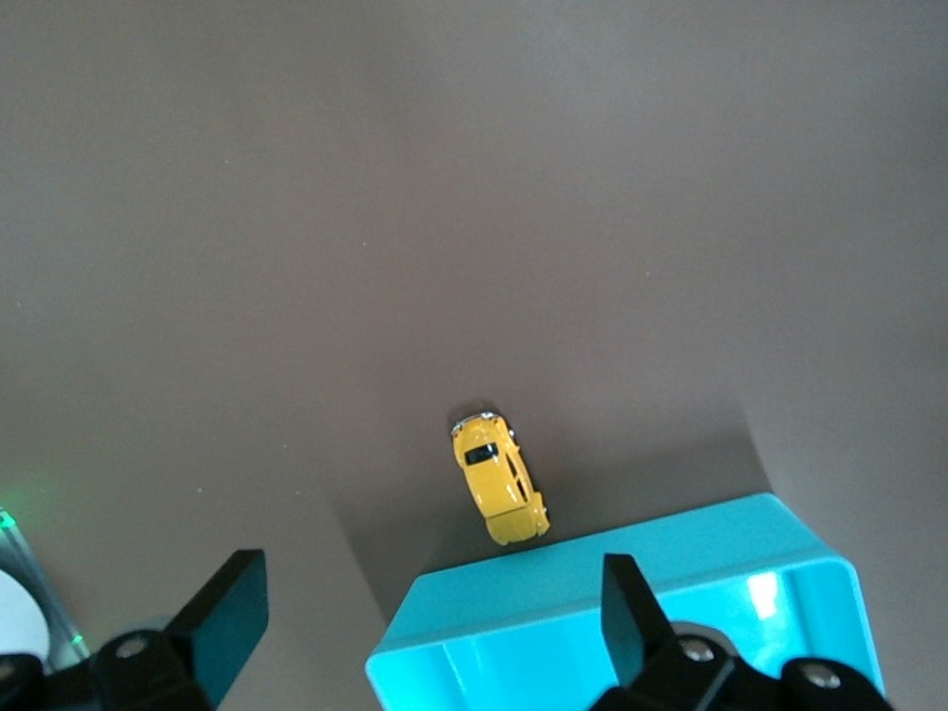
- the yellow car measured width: 4.4 cm
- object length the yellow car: 10.4 cm
